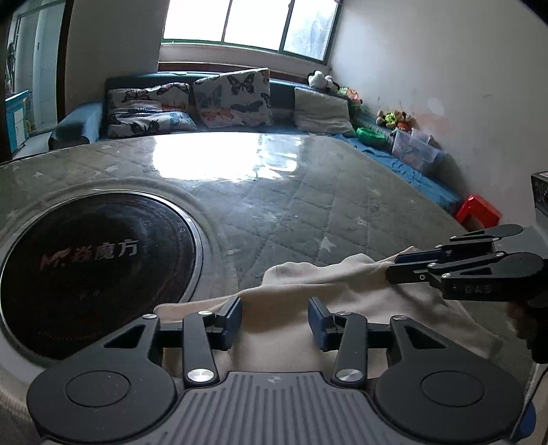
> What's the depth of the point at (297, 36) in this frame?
It's roughly 2.27 metres from the lens.
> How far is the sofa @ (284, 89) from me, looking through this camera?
The depth is 1.90 metres.
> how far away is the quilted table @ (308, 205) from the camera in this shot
About 0.33 metres from the camera.
